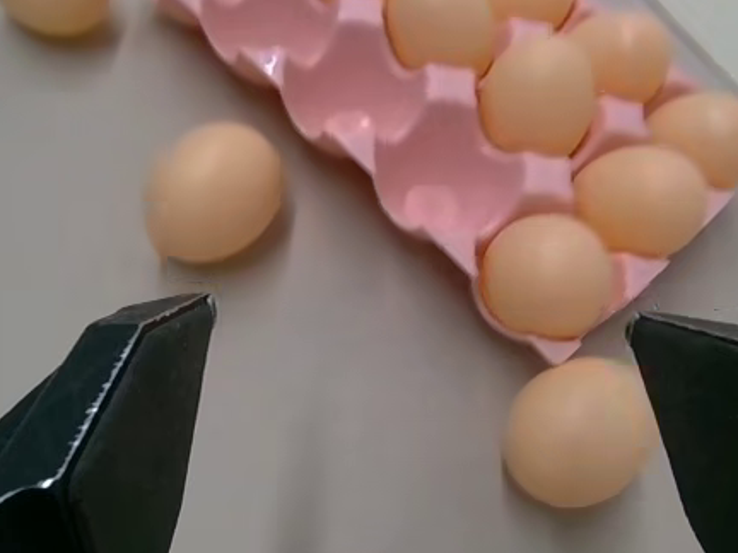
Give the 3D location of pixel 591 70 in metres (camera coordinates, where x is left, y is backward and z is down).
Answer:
(-0.080, -0.242, -0.074)

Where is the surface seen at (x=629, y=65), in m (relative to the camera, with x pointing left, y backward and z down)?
(-0.093, -0.241, -0.076)

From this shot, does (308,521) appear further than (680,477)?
Yes

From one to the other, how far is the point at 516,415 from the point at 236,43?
6.52 inches

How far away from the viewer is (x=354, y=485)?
18.8cm

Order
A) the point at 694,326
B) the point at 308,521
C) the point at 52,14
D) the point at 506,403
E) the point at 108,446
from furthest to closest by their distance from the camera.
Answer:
1. the point at 52,14
2. the point at 506,403
3. the point at 308,521
4. the point at 694,326
5. the point at 108,446

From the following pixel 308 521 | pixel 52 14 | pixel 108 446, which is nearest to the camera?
pixel 108 446

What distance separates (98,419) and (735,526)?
0.070 metres

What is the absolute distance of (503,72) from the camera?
228mm

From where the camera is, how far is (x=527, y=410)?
188mm

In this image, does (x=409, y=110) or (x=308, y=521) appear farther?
(x=409, y=110)

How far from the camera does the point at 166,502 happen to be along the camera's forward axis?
7.7 centimetres

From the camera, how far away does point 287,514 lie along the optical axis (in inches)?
7.13

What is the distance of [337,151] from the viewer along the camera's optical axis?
0.751 ft

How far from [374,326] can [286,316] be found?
2.8cm

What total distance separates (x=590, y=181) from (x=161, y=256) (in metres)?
0.140

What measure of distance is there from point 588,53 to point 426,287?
0.105 metres

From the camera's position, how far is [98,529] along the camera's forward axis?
0.060 metres

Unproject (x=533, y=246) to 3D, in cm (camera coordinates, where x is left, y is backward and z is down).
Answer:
(-4.7, -19.4, -0.9)

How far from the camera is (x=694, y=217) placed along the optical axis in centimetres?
21.3

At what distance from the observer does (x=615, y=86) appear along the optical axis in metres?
0.243

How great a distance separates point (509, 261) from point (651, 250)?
0.053 m
